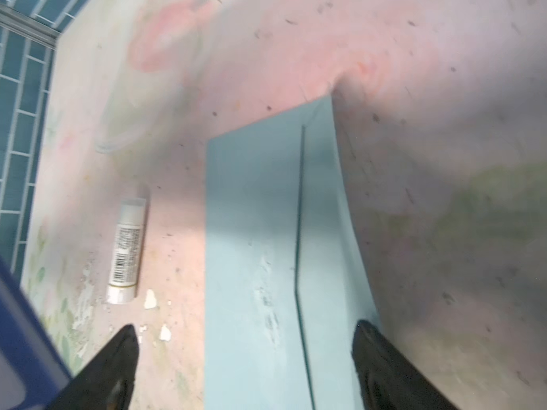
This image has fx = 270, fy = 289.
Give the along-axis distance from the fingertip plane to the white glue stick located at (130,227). 6.2 in
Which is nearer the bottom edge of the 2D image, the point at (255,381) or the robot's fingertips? the point at (255,381)
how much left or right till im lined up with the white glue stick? 4.2 in to the left
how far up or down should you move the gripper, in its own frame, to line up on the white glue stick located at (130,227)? 2.7 in down
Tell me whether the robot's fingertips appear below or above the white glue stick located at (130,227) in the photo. below
